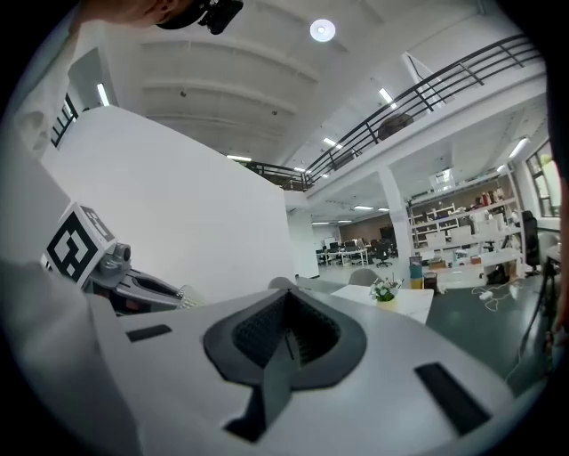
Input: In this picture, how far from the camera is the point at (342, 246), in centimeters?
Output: It's about 613.1cm away.
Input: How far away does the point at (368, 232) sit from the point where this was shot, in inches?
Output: Roughly 234.6in.
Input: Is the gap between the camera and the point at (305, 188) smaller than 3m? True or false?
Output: false
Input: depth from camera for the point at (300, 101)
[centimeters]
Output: That's 352.7cm.
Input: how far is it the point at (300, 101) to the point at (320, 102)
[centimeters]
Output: Straight line: 69.9cm.
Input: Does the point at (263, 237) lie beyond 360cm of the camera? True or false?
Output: false
